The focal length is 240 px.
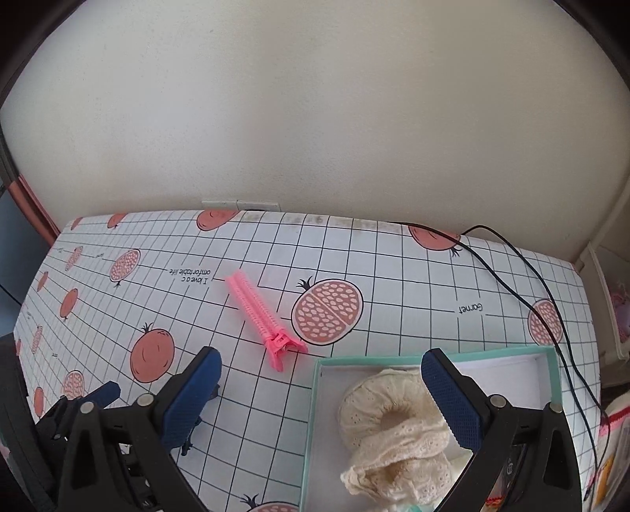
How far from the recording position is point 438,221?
33.6 centimetres

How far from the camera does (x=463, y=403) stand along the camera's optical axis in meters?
0.064

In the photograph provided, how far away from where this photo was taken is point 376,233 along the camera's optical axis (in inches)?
10.52

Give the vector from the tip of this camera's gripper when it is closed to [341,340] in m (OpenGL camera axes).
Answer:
(0.018, -0.018, -0.078)

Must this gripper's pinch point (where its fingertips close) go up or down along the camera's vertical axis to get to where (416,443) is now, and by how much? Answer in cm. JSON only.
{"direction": "down", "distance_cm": 6.1}

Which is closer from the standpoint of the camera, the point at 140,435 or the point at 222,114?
the point at 140,435

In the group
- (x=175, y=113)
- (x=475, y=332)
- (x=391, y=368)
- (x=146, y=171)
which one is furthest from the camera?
(x=146, y=171)

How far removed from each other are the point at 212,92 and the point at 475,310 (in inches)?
16.59

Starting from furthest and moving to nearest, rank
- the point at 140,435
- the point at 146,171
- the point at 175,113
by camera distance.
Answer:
the point at 146,171 > the point at 175,113 > the point at 140,435

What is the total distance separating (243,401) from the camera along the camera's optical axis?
18.2 cm

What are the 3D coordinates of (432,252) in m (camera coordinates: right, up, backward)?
(0.127, 0.028, -0.249)

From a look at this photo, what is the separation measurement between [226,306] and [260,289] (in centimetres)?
4.0

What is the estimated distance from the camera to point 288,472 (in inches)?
5.74

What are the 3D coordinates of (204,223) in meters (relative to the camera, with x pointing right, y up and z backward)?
(-0.162, 0.077, -0.312)

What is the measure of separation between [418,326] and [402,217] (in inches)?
8.02

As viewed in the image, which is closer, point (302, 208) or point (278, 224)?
point (278, 224)

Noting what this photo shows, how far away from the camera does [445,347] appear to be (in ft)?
0.630

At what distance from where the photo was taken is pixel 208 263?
27.1cm

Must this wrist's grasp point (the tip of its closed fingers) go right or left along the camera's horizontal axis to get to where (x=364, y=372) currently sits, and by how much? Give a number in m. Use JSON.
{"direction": "right", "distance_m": 0.035}

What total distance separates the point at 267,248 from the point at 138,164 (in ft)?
1.262

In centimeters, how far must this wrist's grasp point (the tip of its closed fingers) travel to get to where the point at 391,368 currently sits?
7.5

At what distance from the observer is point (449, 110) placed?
0.658ft

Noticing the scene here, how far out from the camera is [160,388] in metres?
0.189

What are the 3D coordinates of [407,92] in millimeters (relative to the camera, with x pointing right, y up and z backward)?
(100, 210, -201)

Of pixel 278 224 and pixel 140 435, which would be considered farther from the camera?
pixel 278 224

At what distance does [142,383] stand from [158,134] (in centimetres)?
39.2

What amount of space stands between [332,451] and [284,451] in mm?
39
